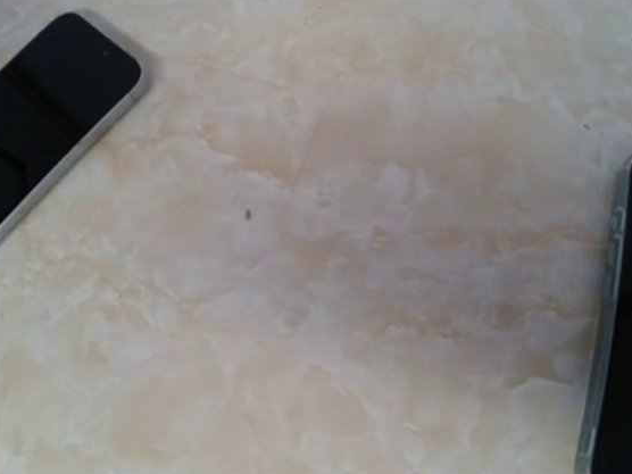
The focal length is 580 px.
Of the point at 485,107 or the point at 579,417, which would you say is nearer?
the point at 579,417

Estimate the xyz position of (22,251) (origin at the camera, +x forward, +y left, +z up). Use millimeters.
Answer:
(245, 133, -6)

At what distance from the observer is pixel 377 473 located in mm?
212

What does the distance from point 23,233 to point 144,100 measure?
0.276 feet

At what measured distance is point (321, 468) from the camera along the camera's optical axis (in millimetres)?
213

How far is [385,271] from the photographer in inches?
9.30

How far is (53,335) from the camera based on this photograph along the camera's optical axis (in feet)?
0.763

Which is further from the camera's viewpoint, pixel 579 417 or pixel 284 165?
pixel 284 165

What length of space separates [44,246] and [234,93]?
0.111 m

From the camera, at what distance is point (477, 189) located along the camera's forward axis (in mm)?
246

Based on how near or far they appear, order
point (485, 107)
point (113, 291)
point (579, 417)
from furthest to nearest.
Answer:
point (485, 107) > point (113, 291) > point (579, 417)

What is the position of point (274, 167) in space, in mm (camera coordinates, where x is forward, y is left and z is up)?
(252, 18, 30)

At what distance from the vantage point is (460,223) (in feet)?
0.792

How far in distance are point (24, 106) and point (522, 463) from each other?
0.273 metres

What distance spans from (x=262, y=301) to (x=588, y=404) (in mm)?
139

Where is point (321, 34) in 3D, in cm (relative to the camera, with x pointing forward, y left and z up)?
(27.4, -0.3, 9.8)

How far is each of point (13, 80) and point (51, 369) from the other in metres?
0.145

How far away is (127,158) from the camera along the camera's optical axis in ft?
0.843

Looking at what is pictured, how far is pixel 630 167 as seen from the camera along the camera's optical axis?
23.6cm

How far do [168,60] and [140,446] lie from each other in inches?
7.02

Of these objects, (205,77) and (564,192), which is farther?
(205,77)

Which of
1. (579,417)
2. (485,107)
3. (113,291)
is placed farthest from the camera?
(485,107)

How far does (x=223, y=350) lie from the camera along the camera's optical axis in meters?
0.228
